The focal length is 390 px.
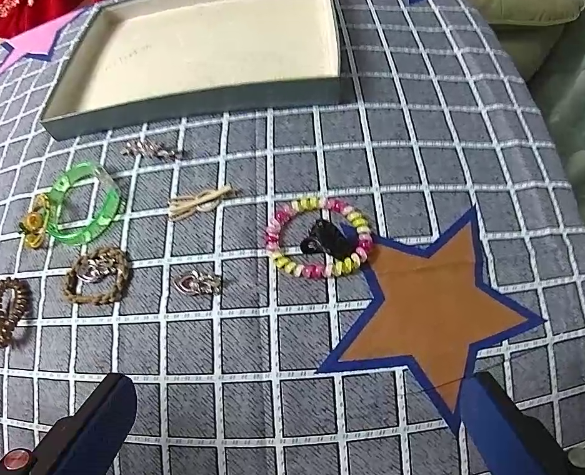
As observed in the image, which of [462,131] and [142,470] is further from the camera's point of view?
[462,131]

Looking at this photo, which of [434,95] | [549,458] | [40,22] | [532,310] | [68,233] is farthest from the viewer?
[40,22]

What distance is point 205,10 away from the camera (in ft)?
1.299

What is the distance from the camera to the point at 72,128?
31.8 cm

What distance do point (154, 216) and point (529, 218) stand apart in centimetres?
29.3

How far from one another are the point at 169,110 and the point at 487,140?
275 mm

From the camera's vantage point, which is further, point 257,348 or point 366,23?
point 366,23

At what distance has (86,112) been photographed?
301 millimetres

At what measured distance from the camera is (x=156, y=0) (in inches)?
15.46

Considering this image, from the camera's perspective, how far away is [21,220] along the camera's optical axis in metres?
0.298

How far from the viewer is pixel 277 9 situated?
0.383 meters

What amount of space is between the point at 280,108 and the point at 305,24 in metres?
0.131

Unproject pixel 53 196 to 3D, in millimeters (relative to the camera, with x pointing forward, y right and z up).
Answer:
(301, -217, 41)

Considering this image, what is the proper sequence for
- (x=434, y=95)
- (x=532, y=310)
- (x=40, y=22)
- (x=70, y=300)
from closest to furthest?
(x=532, y=310) → (x=70, y=300) → (x=434, y=95) → (x=40, y=22)

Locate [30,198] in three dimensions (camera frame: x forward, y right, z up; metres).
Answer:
(0.308, -0.252, 0.043)

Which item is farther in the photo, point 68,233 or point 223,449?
point 68,233

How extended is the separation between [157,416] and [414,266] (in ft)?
0.657

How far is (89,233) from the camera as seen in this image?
0.932 ft

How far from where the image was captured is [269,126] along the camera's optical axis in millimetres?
310

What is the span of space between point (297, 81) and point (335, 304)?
0.569ft

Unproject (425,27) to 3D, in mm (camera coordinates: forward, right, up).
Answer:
(365, 145, 238)

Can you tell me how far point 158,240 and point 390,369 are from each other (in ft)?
0.616

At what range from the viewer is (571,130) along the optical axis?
0.690m
